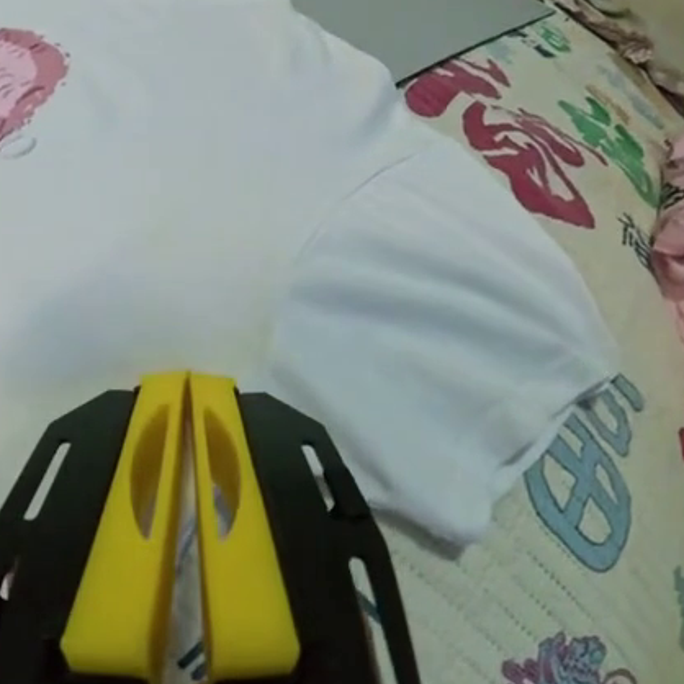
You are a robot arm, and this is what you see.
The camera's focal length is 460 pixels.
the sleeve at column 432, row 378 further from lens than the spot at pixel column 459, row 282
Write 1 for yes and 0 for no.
0
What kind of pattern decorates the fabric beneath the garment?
Colourful floral and other printed motifs.
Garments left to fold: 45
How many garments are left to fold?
There are 45 garments left to fold.
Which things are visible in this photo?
A white short-sleeved shirt, a patterned bed cover, a flat grey object, some pink fabric and a yellow and black gripper are visible.
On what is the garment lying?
On a patterned bed cover.
